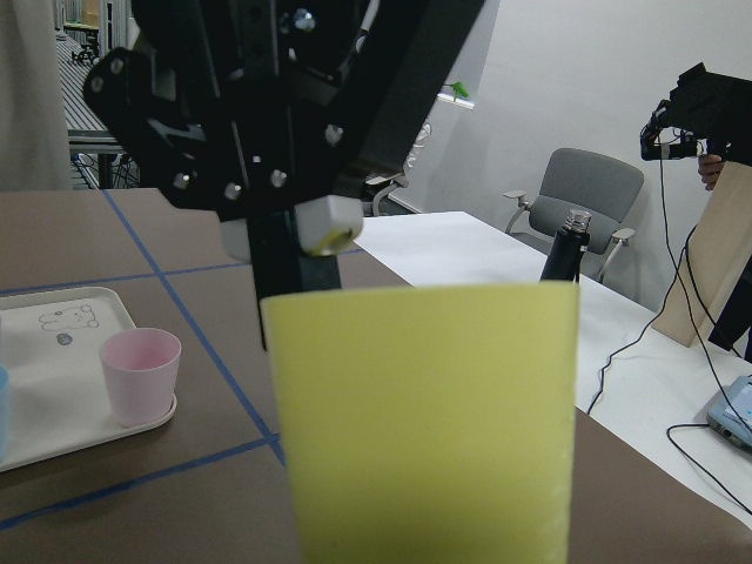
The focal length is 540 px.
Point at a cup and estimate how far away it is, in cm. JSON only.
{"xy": [139, 357], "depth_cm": 58.1}
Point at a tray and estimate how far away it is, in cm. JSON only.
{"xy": [53, 331], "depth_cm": 68.2}
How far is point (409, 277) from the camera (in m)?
1.265
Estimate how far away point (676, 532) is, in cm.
56.6
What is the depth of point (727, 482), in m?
0.819
